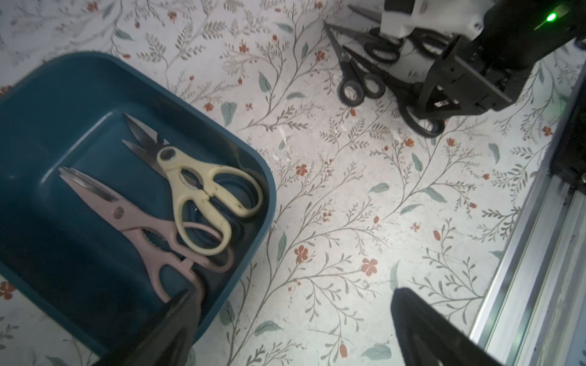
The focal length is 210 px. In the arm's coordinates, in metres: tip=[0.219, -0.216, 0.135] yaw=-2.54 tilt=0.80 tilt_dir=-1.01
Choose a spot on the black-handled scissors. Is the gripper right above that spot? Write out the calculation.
Black-handled scissors: pixel (381, 48)
Where the gripper would land: (287, 275)
Error right in the image: about 0.135 m
Error up in the image: about 0.286 m
Image right, in the arm's axes = (cos(yaw), sin(yaw)) = (cos(-2.54), sin(-2.54)) = (-0.824, -0.566)
Image up, in the arm's axes = (-sin(yaw), cos(yaw)) = (0.566, -0.824)
Move = error right * image right + error up * image up = 0.135 * (-0.824, -0.566) + 0.286 * (0.566, -0.824) = (0.051, -0.312) m
Goal = tip + move = (0.219, -0.216) + (0.051, -0.312) = (0.270, -0.528) m
Length of the move = sqrt(0.051^2 + (-0.312)^2) = 0.316 m
Lined up (within 0.02 m)? 0.316 >= 0.02, so no
